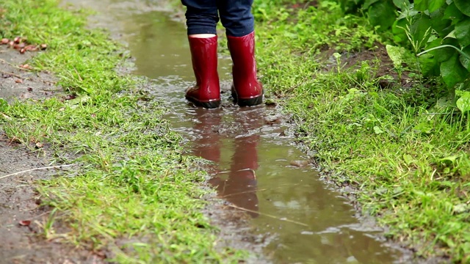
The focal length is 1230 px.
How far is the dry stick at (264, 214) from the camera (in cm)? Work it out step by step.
Edge pixels: (228, 204), (308, 226)
Physical size ≈ 35.7 cm
Size in pixels = √((308 − 228)² + (226 − 204)²) = 83 px
Distance = focal length × physical size ÷ size in pixels = 1230 × 35.7 ÷ 83 = 529.0 cm
